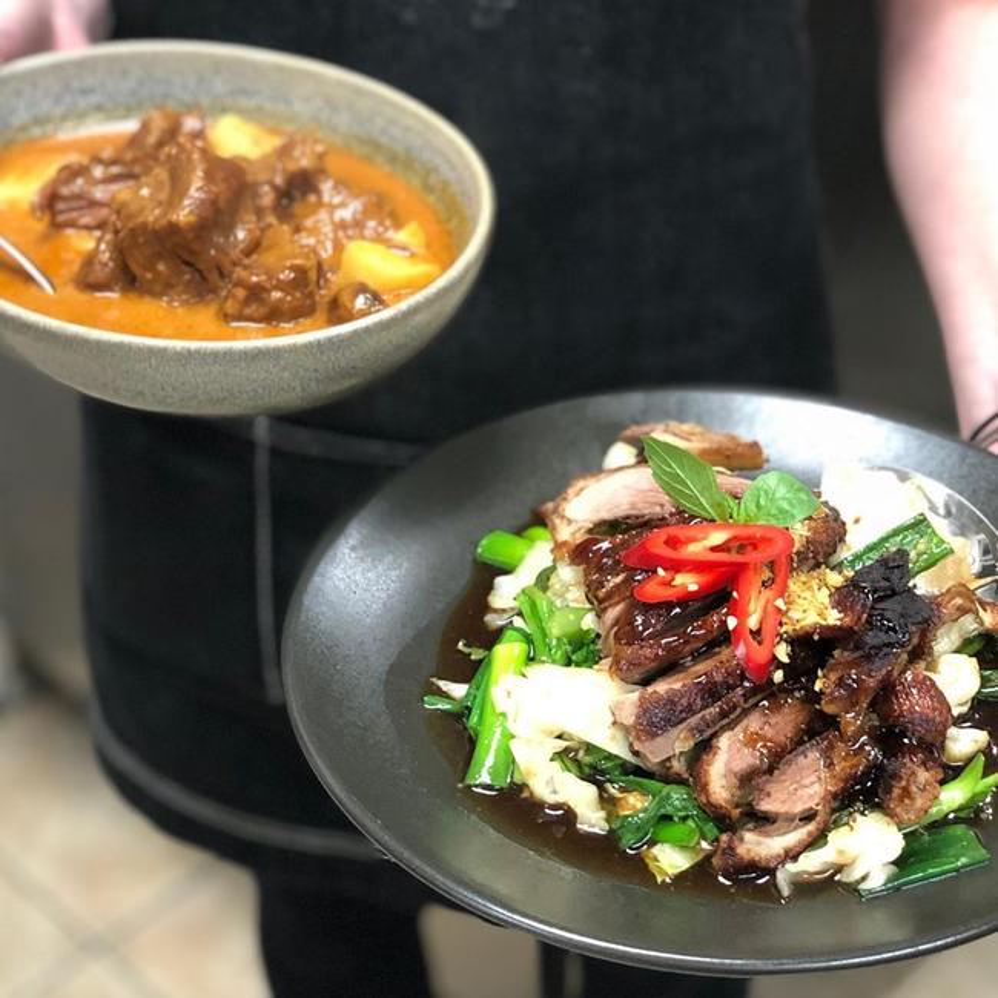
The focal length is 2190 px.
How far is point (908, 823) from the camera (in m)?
0.700
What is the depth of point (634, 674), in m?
0.722
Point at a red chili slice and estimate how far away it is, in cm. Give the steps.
Location: (708, 545)
Edges: (621, 556), (793, 539)
Span in the image = √((793 − 621)² + (556 − 539)²) = 173 px
Physical span ≈ 5.7 cm
Distance = focal length × physical span / span in the image = 2190 × 5.7 / 173 = 72.2 cm
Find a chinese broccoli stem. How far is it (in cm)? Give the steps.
Location: (492, 719)
Edges: (484, 786), (508, 628)
Span in the image = √((508 − 484)² + (786 − 628)²) = 160 px
Physical span ≈ 5.3 cm
Distance = focal length × physical span / span in the image = 2190 × 5.3 / 160 = 72.5 cm
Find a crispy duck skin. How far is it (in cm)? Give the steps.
Location: (875, 639)
Edges: (843, 730), (906, 551)
Span in the image = √((906 − 843)² + (730 − 551)²) = 190 px
Physical span ≈ 6.2 cm
Distance = focal length × physical span / span in the image = 2190 × 6.2 / 190 = 71.5 cm
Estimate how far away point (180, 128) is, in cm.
85.3
